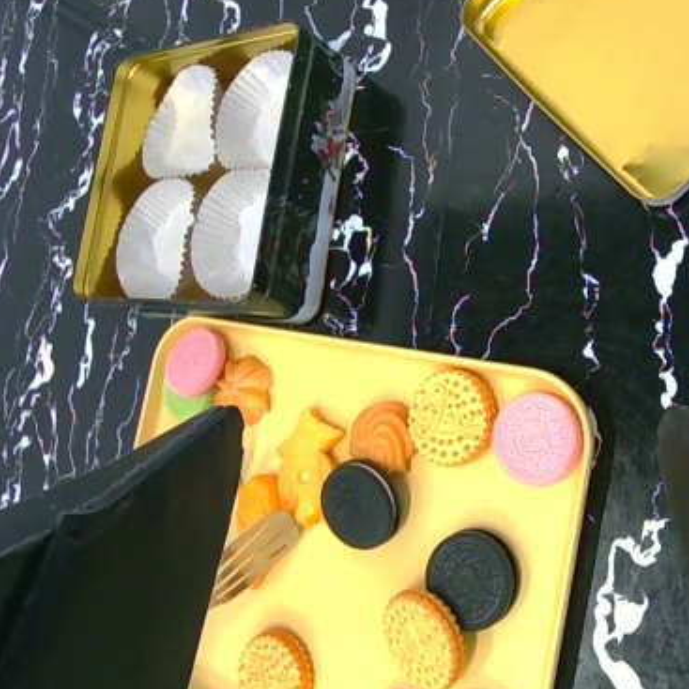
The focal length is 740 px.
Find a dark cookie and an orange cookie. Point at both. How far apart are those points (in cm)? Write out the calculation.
Dark cookie: at (472, 567), depth ≈ 34.6 cm
Orange cookie: at (425, 643), depth ≈ 34.3 cm
Gap in the image plane ≈ 4.1 cm
Depth gap = 34.6 - 34.3 = 0.3 cm
Straight-line distance = √(gap in the image plane² + depth gap²) = √(4.1² + 0.3²) = 4.1 cm
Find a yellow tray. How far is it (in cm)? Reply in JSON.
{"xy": [329, 590], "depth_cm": 39.8}
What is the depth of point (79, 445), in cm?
53.1
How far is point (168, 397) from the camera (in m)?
0.477
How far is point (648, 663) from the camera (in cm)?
31.4
